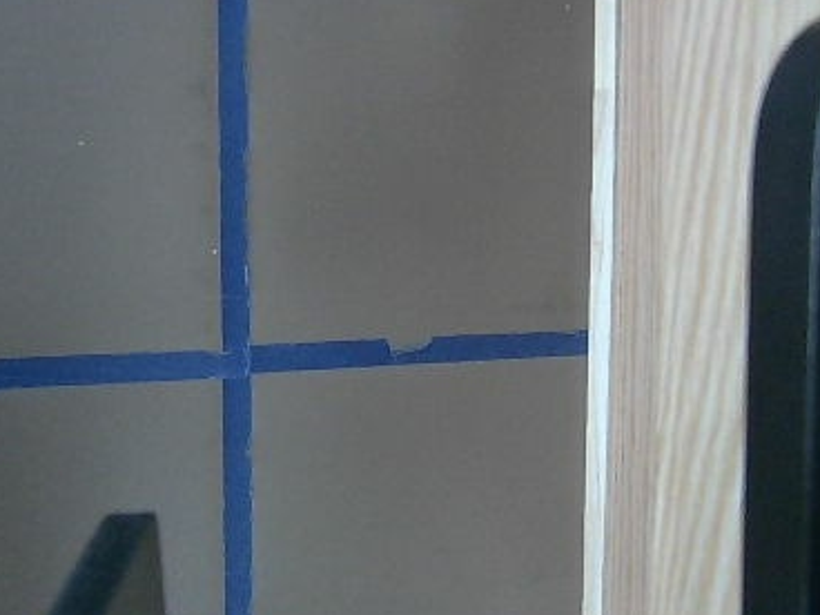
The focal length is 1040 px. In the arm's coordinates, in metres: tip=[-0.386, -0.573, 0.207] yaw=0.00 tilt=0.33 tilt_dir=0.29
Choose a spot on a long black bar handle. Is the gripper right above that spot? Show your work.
Long black bar handle: pixel (796, 611)
Where the gripper would land: (256, 337)
Gap right in the image ≈ 0.028 m
Gap up in the image ≈ 0.001 m
Image right, in the arm's axes = (cos(yaw), sin(yaw)) = (cos(0.00), sin(0.00)) = (1.000, 0.000)
Image up, in the arm's axes = (-sin(yaw), cos(yaw)) = (0.000, 1.000)
Move = gap right × image right + gap up × image up = 0.028 × (1.000, 0.000) + 0.001 × (0.000, 1.000) = (0.028, 0.001) m
Goal = tip + move = (-0.386, -0.573) + (0.028, 0.001) = (-0.358, -0.572) m
Length of the move = √(0.028² + 0.001²) = 0.028 m
Lined up (within 0.02 m)? 0.028 ≥ 0.02, so no
